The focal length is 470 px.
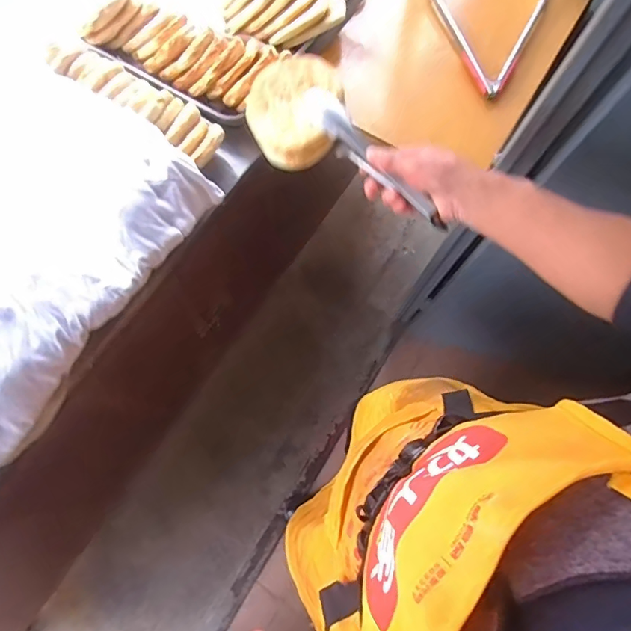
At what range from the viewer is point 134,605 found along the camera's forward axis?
4.345ft

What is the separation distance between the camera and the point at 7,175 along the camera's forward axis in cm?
69.7

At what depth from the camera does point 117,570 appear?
1317 millimetres

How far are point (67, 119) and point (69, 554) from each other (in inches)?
42.09

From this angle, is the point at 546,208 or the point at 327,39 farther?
the point at 327,39

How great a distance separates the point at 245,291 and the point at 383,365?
526 millimetres

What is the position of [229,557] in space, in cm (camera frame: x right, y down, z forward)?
(-25.1, 69.9, 137.0)

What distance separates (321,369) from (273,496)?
41.9cm

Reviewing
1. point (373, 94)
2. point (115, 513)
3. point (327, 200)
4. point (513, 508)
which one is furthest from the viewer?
point (327, 200)

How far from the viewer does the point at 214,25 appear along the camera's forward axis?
0.954 m

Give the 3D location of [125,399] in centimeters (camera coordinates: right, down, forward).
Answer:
(-52.0, 23.0, 127.6)

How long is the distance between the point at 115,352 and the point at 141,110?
750mm

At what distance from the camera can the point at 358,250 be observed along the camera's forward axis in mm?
1725

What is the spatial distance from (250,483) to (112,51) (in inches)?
45.97

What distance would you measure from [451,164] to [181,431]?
114.8cm

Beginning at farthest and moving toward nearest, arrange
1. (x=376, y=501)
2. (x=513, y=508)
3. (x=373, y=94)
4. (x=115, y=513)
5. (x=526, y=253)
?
(x=115, y=513) > (x=373, y=94) > (x=526, y=253) > (x=376, y=501) > (x=513, y=508)

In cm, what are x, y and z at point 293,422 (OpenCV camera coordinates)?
(-7.0, 33.6, 148.4)

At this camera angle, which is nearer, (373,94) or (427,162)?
(427,162)

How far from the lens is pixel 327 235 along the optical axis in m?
1.704

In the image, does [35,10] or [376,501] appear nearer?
[376,501]

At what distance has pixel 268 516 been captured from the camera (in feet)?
4.627

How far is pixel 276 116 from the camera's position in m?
0.602

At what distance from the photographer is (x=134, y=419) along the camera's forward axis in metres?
1.282
